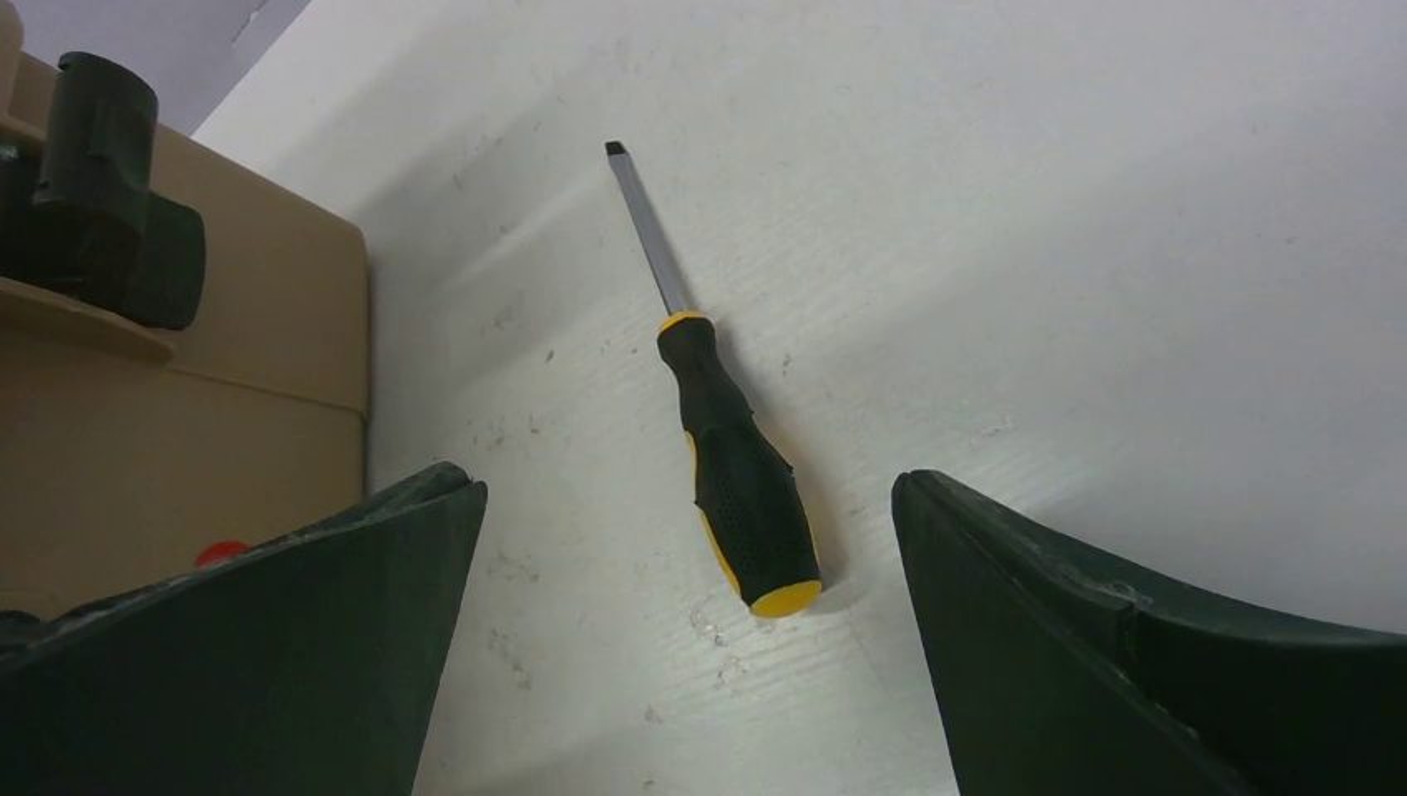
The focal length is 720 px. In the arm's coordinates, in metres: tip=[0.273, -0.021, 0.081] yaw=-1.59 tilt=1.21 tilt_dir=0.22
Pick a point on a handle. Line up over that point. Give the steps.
Handle: pixel (739, 481)
Going straight down, the gripper lands at: (798, 512)
Offset right in the image ≈ -0.015 m
Offset up in the image ≈ 0.009 m
Image right, in the arm's axes = (cos(yaw), sin(yaw)) = (cos(-1.59), sin(-1.59)) = (-0.019, -1.000)
Image up, in the arm's axes = (-sin(yaw), cos(yaw)) = (1.000, -0.019)
Move = offset right · image right + offset up · image up = -0.015 · (-0.019, -1.000) + 0.009 · (1.000, -0.019) = (0.009, 0.015) m
Goal = tip + move = (0.273, -0.021) + (0.009, 0.015) = (0.282, -0.006) m
Length of the move = √(0.009² + 0.015²) = 0.017 m
Lined up before the move (within 0.02 m)? 0.017 < 0.02, so yes
